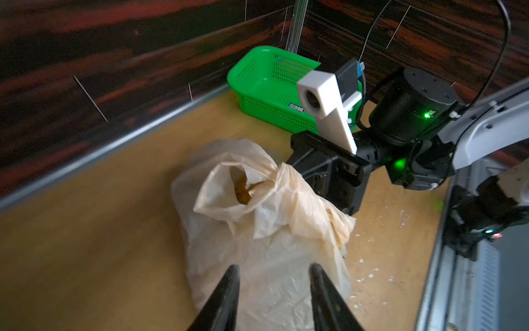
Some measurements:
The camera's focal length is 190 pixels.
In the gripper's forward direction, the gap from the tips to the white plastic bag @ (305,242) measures 0.07 m.
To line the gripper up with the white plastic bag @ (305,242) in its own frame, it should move 0.04 m to the right and 0.06 m down.
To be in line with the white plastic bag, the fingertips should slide 0.04 m to the right.
